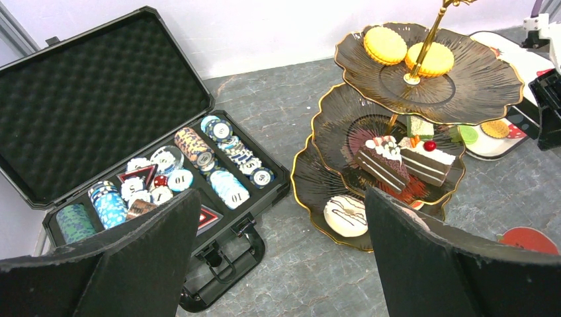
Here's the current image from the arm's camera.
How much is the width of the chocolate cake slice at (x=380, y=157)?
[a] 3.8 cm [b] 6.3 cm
[b] 6.3 cm
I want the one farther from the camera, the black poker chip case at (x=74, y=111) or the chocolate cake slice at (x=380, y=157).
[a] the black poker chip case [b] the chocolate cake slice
[a] the black poker chip case
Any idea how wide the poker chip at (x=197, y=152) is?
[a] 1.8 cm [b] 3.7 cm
[b] 3.7 cm
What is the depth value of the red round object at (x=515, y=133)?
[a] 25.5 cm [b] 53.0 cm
[b] 53.0 cm
